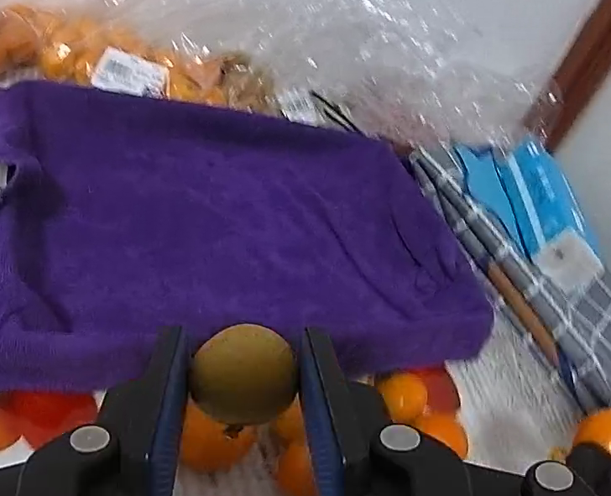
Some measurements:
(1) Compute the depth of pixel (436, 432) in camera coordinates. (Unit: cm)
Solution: Roughly 27.2 cm.
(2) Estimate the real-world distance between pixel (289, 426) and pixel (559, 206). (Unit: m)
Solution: Roughly 0.369 m.
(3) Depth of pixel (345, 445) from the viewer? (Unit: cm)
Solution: The camera is 8.0 cm from pixel (345, 445).
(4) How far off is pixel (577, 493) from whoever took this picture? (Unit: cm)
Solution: It's about 6.6 cm away.
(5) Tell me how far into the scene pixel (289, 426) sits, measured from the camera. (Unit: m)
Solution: 0.253 m.
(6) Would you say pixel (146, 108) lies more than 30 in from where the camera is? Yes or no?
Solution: No
